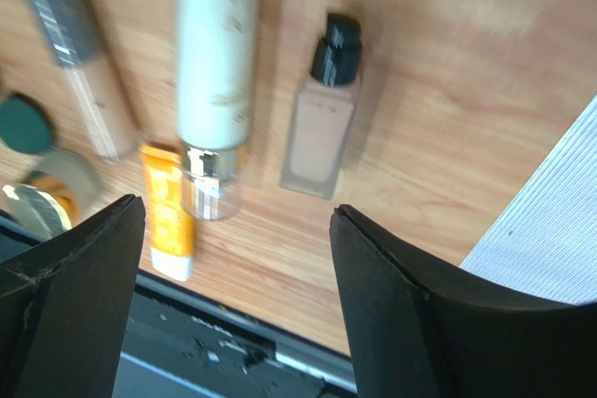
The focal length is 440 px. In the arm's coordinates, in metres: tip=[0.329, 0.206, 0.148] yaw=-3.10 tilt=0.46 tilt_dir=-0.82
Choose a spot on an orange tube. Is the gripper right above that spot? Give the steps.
Orange tube: at (166, 212)
Where the gripper would land: (292, 102)
Error right in the picture ≈ -0.094 m
Error up in the picture ≈ -0.109 m
Picture right, in the arm's axes = (cos(yaw), sin(yaw)) = (cos(-3.10), sin(-3.10)) = (-0.999, -0.042)
Picture up, in the arm's axes = (-sin(yaw), cos(yaw)) = (0.042, -0.999)
Move = error right * picture right + error up * picture up = -0.094 * (-0.999, -0.042) + (-0.109) * (0.042, -0.999) = (0.089, 0.113) m
Target = tip + move = (0.329, 0.206) + (0.089, 0.113) = (0.418, 0.319) m
Length of the move = sqrt(0.089^2 + 0.113^2) = 0.144 m
Lined up (within 0.02 m)? 0.144 >= 0.02, so no
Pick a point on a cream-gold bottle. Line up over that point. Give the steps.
Cream-gold bottle: at (215, 49)
Where the gripper would land: (292, 102)
Error right in the picture ≈ -0.037 m
Error up in the picture ≈ 0.028 m
Picture right, in the arm's axes = (cos(yaw), sin(yaw)) = (cos(-3.10), sin(-3.10)) = (-0.999, -0.042)
Picture up, in the arm's axes = (-sin(yaw), cos(yaw)) = (0.042, -0.999)
Move = error right * picture right + error up * picture up = -0.037 * (-0.999, -0.042) + 0.028 * (0.042, -0.999) = (0.038, -0.026) m
Target = tip + move = (0.329, 0.206) + (0.038, -0.026) = (0.367, 0.180) m
Length of the move = sqrt(0.038^2 + (-0.026)^2) = 0.046 m
Lined up before moving (within 0.02 m)? 0.046 >= 0.02, so no
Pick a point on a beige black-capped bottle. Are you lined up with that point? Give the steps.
Beige black-capped bottle: at (317, 129)
Where the gripper would land: (292, 102)
Error right in the picture ≈ 0.014 m
Error up in the picture ≈ -0.014 m
Picture right, in the arm's axes = (cos(yaw), sin(yaw)) = (cos(-3.10), sin(-3.10)) = (-0.999, -0.042)
Picture up, in the arm's axes = (-sin(yaw), cos(yaw)) = (0.042, -0.999)
Move = error right * picture right + error up * picture up = 0.014 * (-0.999, -0.042) + (-0.014) * (0.042, -0.999) = (-0.015, 0.013) m
Target = tip + move = (0.329, 0.206) + (-0.015, 0.013) = (0.314, 0.219) m
Length of the move = sqrt((-0.015)^2 + 0.013^2) = 0.01985 m
Lined up (within 0.02 m)? 0.01985 < 0.02, so yes
